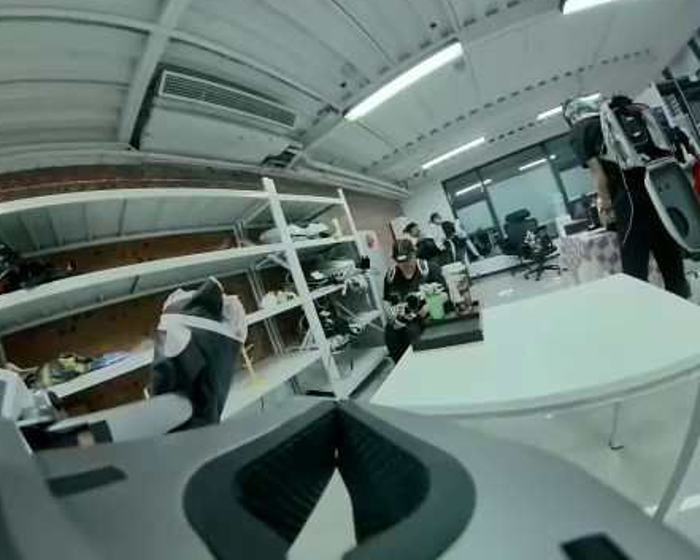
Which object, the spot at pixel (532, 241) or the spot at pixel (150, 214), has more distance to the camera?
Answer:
the spot at pixel (532, 241)
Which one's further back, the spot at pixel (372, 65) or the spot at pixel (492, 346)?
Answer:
the spot at pixel (372, 65)
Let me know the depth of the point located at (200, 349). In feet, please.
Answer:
0.6 feet
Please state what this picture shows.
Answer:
The picture shows a wide-angle view of an indoor workspace with white shelving, a white table and several people, seen from behind a grey and black device in the foreground.
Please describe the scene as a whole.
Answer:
The photo shows a room with a white ceiling, long bright lights and an air vent, distorted by a wide-angle lens. White shelves holding assorted items stand against a brown wall on the left, and a white table with a dark tray-like object and a green container is on the right. Several people are present, including one at the right wearing a large backpack-like device, and a grey and black device fills the bottom of the view.
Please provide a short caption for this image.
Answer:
People in a bright workspace with white shelves and a white table.
